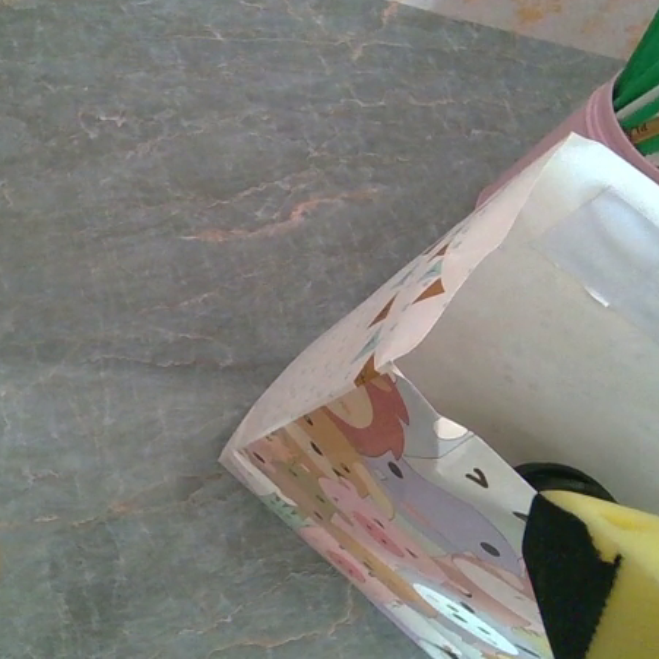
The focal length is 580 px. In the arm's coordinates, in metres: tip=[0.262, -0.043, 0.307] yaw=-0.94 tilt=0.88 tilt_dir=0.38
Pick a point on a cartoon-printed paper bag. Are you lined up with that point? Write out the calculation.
Cartoon-printed paper bag: pixel (557, 329)
Spot straight below the gripper: (130, 539)
Offset right in the picture: about 0.172 m
Offset up in the picture: about 0.086 m
Picture right, in the arm's axes = (cos(yaw), sin(yaw)) = (cos(-0.94), sin(-0.94)) = (0.590, -0.808)
Picture up, in the arm's axes = (-sin(yaw), cos(yaw)) = (0.808, 0.590)
Move = offset right * picture right + offset up * picture up = 0.172 * (0.590, -0.808) + 0.086 * (0.808, 0.590) = (0.171, -0.088) m
New position = tip + move = (0.262, -0.043) + (0.171, -0.088) = (0.433, -0.131) m
Distance to move = sqrt(0.171^2 + (-0.088)^2) = 0.192 m
Lined up (within 0.02 m)? 0.192 >= 0.02, so no
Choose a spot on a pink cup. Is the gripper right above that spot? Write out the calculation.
Pink cup: pixel (593, 122)
Spot straight below the gripper: (130, 539)
Offset right in the picture: about 0.284 m
Offset up in the picture: about 0.264 m
Picture right, in the arm's axes = (cos(yaw), sin(yaw)) = (cos(-0.94), sin(-0.94)) = (0.590, -0.808)
Picture up, in the arm's axes = (-sin(yaw), cos(yaw)) = (0.808, 0.590)
Move = offset right * picture right + offset up * picture up = 0.284 * (0.590, -0.808) + 0.264 * (0.808, 0.590) = (0.381, -0.074) m
New position = tip + move = (0.262, -0.043) + (0.381, -0.074) = (0.643, -0.117) m
Distance to move = sqrt(0.381^2 + (-0.074)^2) = 0.388 m
Lined up (within 0.02 m)? 0.388 >= 0.02, so no
